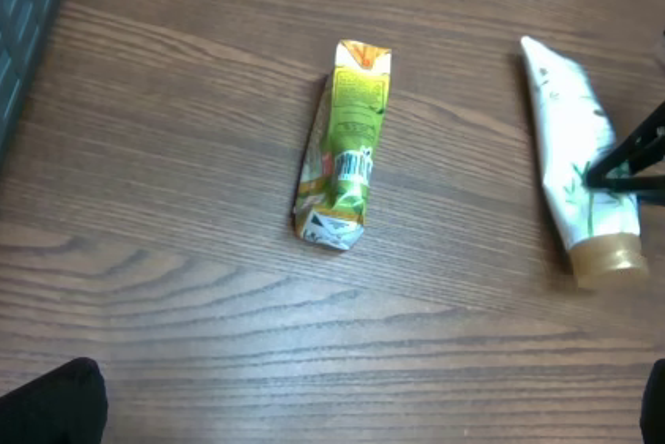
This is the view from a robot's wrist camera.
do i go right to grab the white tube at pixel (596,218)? yes
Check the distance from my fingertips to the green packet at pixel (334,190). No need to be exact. 22 cm
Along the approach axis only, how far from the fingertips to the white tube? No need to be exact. 26 cm
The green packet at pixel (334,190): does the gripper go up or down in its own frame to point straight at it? down
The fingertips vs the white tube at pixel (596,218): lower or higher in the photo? lower
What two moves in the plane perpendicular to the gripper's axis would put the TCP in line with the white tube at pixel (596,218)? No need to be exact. 17 cm right, 10 cm down
